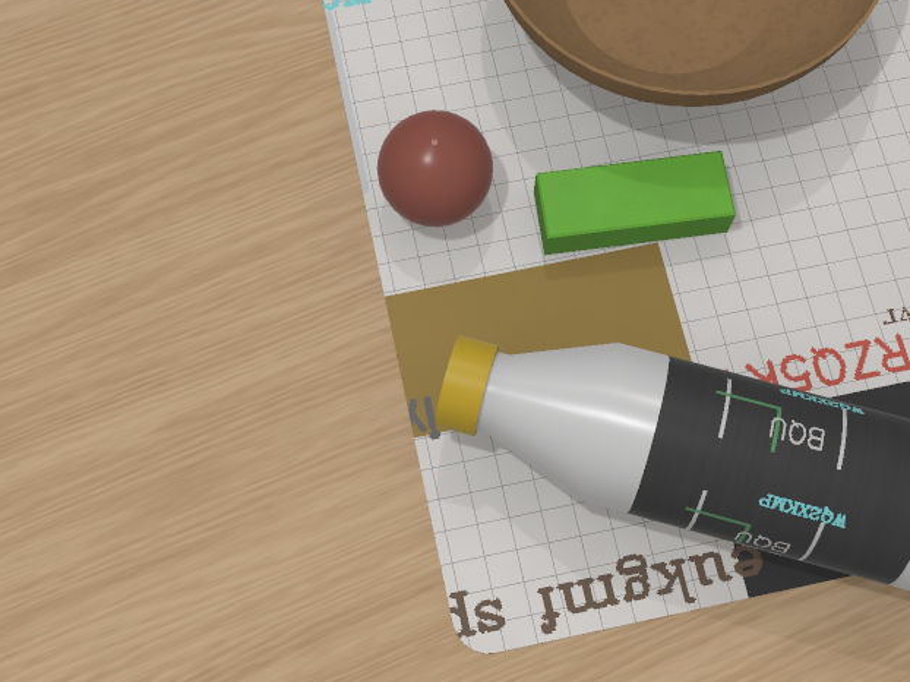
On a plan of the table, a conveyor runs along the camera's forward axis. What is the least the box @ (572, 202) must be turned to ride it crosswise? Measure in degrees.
8
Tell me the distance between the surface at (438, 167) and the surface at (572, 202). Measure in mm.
51
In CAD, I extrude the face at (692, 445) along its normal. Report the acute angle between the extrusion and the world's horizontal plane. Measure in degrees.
74
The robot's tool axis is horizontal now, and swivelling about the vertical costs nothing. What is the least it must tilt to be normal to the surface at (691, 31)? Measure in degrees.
90
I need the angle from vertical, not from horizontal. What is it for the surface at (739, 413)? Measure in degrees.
75
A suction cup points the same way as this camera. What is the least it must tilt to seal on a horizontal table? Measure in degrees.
18
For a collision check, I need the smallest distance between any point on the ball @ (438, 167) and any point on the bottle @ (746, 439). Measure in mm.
44
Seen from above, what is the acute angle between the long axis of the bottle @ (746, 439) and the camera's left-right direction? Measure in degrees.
16
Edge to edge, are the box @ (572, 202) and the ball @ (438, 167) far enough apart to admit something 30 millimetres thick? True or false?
False
